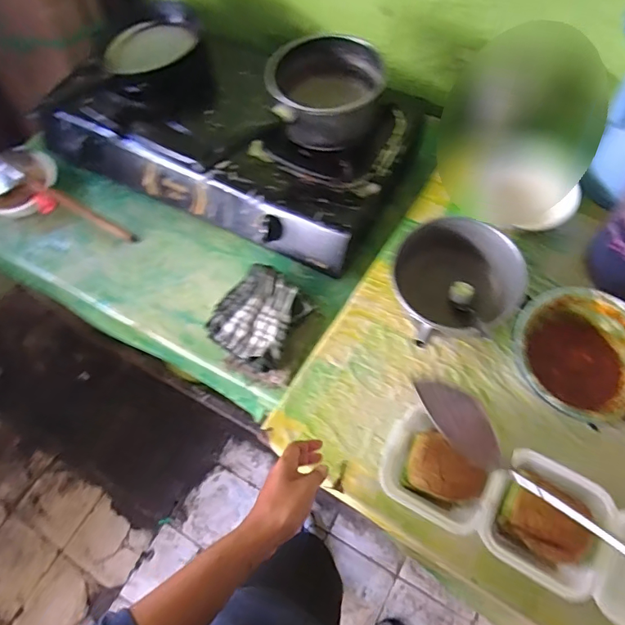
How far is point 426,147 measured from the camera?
0.961m

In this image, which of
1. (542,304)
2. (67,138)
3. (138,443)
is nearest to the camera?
(542,304)

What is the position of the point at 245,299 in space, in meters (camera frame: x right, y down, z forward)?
(-0.116, -0.023, 0.816)

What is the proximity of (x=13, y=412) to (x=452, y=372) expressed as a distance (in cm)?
140.4

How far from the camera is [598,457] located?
24.52 inches

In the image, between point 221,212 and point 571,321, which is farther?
point 221,212

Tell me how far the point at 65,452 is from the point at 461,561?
4.117 ft

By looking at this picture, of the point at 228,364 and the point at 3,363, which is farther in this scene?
the point at 3,363

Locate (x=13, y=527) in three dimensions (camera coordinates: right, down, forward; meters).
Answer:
(-0.845, 0.607, 1.342)

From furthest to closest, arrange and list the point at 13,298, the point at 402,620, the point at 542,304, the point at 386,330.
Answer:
the point at 13,298 → the point at 402,620 → the point at 386,330 → the point at 542,304

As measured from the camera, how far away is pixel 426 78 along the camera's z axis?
0.965 metres

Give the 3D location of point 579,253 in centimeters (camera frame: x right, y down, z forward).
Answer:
(43.7, -9.7, 77.6)

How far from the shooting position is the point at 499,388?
664 millimetres

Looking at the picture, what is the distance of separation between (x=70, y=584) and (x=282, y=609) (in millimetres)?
1040

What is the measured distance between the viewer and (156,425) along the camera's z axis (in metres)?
1.397

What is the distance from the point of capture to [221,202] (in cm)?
84.2

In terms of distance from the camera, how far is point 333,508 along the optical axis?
1.302 meters

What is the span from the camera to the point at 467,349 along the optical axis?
2.295 feet

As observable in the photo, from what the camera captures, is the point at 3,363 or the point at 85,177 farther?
the point at 3,363

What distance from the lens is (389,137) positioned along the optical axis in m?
0.862

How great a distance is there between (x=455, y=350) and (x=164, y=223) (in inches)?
24.53

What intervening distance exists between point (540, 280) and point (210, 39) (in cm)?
75.6

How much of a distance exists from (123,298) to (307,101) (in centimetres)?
48.8
